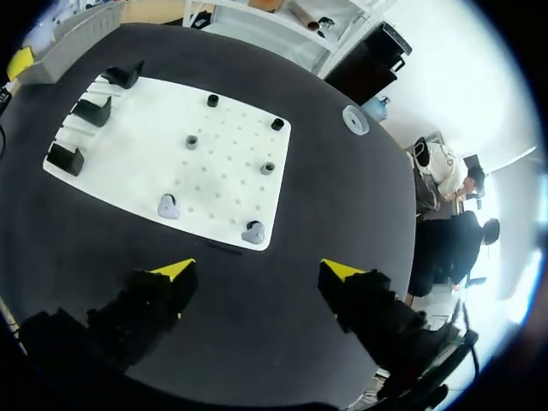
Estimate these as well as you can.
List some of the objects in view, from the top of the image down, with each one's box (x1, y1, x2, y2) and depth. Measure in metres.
white pegboard: [43, 77, 291, 250], 0.152 m
blue water jug: [360, 97, 390, 122], 1.201 m
gray plastic knob: [186, 134, 198, 150], 0.157 m
gray plastic knob: [260, 162, 275, 176], 0.183 m
gray plastic knob: [158, 194, 180, 219], 0.115 m
gray plastic knob: [241, 221, 265, 244], 0.135 m
yellow object: [321, 259, 366, 282], 0.088 m

